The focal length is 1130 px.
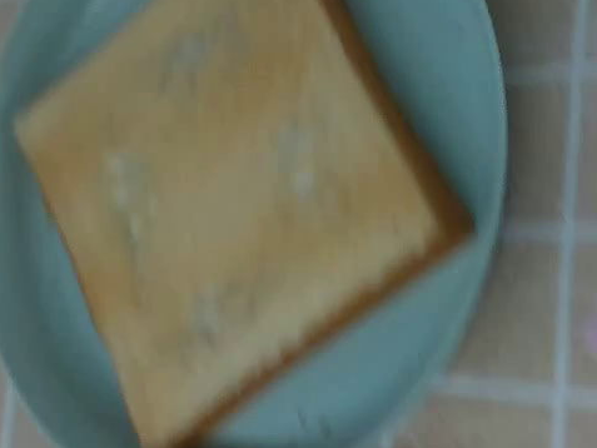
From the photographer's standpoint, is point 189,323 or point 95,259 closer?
point 189,323

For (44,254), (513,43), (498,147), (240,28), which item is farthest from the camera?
(44,254)

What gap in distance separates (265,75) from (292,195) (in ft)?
0.115

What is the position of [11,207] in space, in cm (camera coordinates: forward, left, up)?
(37.5, 9.3, 0.5)

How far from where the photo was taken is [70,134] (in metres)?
0.354

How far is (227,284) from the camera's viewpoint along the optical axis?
312mm

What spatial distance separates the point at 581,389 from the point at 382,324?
0.188 feet

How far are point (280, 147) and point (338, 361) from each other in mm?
60

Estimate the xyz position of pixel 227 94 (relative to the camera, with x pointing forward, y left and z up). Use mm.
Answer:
(320, 20, 36)

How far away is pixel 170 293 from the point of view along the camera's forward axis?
1.056 feet

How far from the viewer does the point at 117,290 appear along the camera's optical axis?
1.094 ft

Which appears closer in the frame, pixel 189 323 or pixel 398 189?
pixel 398 189

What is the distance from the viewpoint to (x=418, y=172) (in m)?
0.287

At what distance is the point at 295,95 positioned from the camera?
0.306 metres

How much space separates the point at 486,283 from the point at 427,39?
0.229 feet

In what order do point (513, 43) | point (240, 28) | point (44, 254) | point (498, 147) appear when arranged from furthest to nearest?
point (44, 254)
point (240, 28)
point (513, 43)
point (498, 147)

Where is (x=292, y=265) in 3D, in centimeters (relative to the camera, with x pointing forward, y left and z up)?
(30.1, 0.2, -1.1)

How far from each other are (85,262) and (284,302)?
0.073 metres

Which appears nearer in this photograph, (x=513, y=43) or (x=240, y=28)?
(x=513, y=43)

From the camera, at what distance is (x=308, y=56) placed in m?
0.306

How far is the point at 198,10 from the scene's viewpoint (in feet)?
1.086

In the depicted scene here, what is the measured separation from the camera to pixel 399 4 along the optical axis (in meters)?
0.318

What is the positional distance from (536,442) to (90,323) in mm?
151
